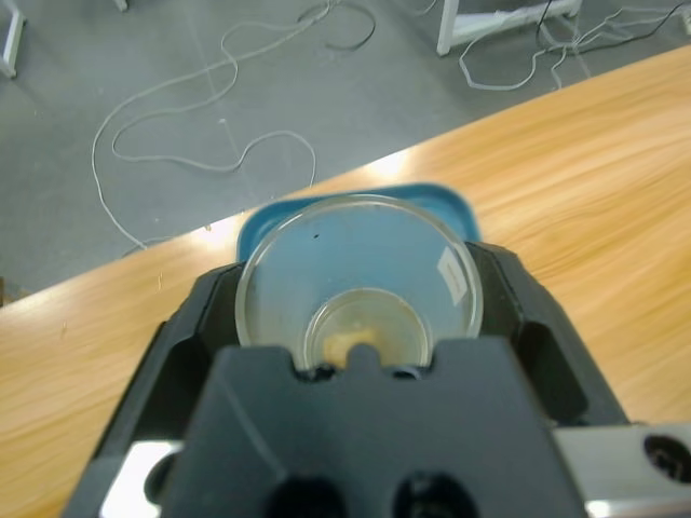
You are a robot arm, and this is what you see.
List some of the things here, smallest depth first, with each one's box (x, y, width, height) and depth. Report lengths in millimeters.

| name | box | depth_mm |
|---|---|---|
| blue plastic tray | [236, 183, 246, 78] | 237 |
| white metal frame | [437, 0, 145, 55] | 1410 |

